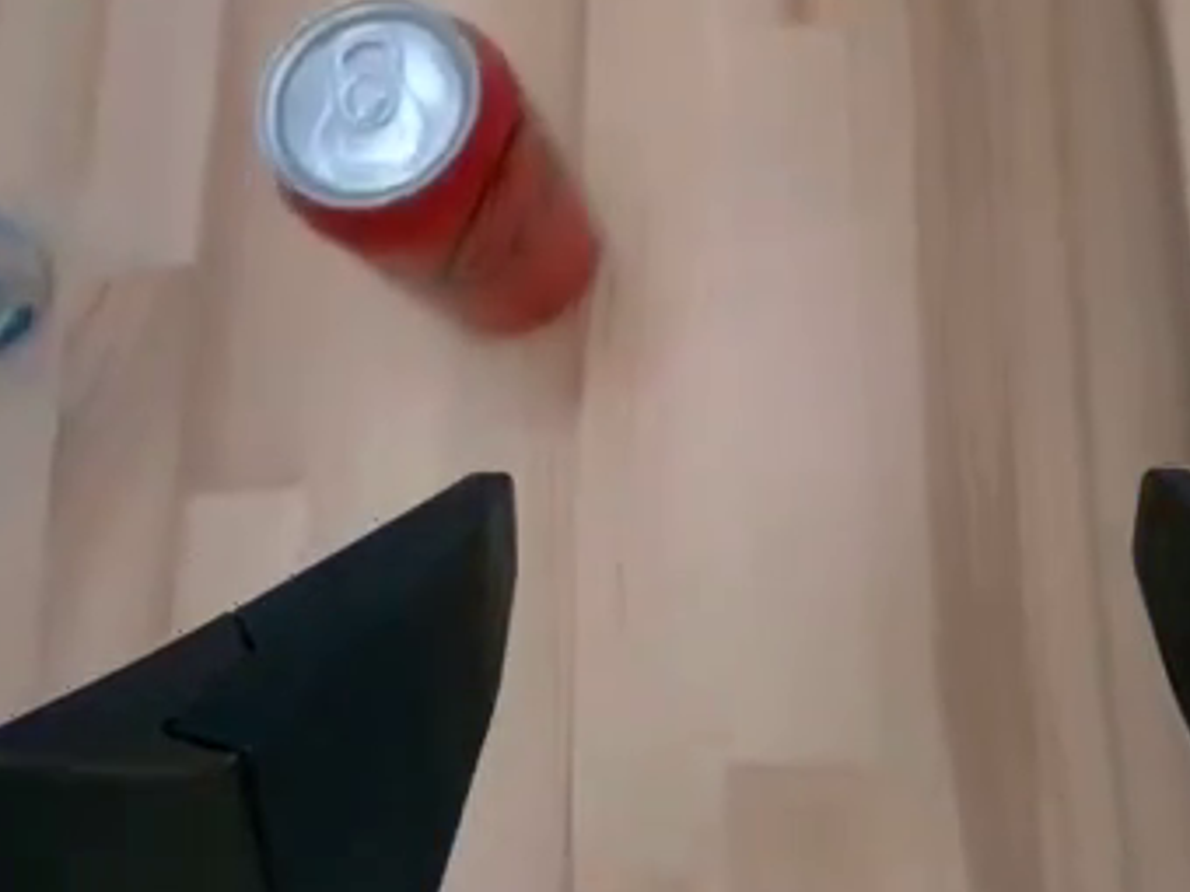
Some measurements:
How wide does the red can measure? 0.057m.
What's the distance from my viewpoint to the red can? 0.266m.
